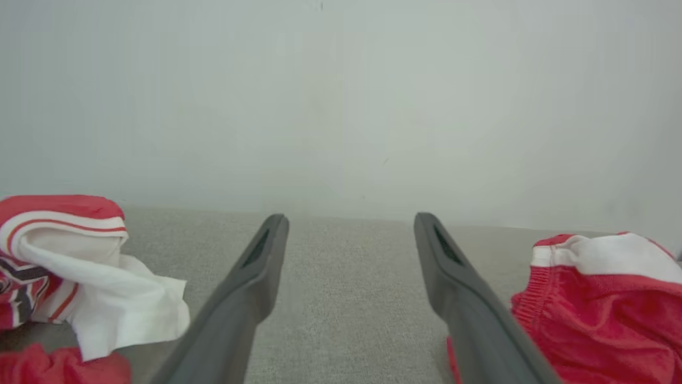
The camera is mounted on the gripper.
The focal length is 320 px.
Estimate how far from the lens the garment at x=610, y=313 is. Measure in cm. The camera is 18.1 cm from the garment at x=610, y=313.
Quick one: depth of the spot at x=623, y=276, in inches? The camera is 7.0 in from the spot at x=623, y=276.
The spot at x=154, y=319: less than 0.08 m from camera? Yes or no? no
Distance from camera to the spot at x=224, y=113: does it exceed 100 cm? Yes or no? no
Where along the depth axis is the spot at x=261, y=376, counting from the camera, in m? I'd estimate 0.200 m.
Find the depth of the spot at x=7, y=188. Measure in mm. About 544 mm from the camera.
